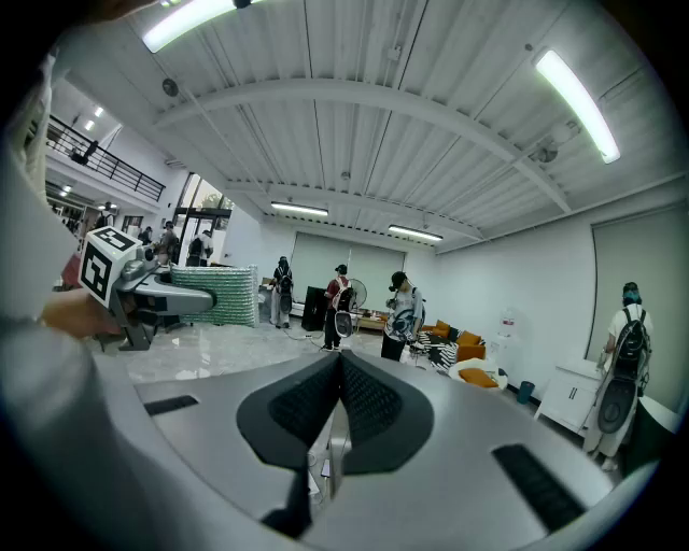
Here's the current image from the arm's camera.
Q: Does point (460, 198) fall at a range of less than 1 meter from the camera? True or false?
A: False
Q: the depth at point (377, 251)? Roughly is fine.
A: Close to 4.9 meters.
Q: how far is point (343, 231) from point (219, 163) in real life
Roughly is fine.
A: About 3.5 meters, straight-line.
